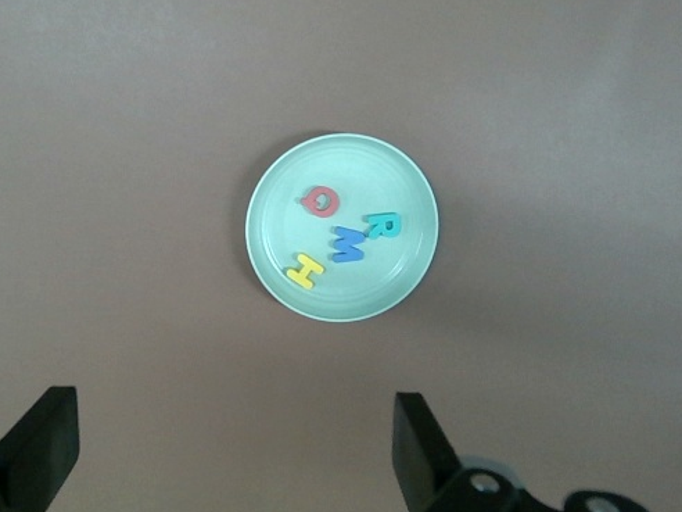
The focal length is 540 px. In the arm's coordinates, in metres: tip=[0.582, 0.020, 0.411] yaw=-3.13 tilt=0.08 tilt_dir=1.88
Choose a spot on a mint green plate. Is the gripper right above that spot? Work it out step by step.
Mint green plate: pixel (372, 178)
Going straight down, the gripper lands at: (252, 214)
Offset right in the image ≈ 0.127 m
Offset up in the image ≈ 0.035 m
Image right, in the arm's axes = (cos(yaw), sin(yaw)) = (cos(-3.13), sin(-3.13)) = (-1.000, -0.012)
Image up, in the arm's axes = (-sin(yaw), cos(yaw)) = (0.012, -1.000)
Move = offset right · image right + offset up · image up = 0.127 · (-1.000, -0.012) + 0.035 · (0.012, -1.000) = (-0.127, -0.037) m
New position = tip + move = (0.582, 0.020) + (-0.127, -0.037) = (0.455, -0.017) m
Distance to move = √((-0.127)² + (-0.037)²) = 0.132 m
Lined up (within 0.02 m)? 0.132 ≥ 0.02, so no
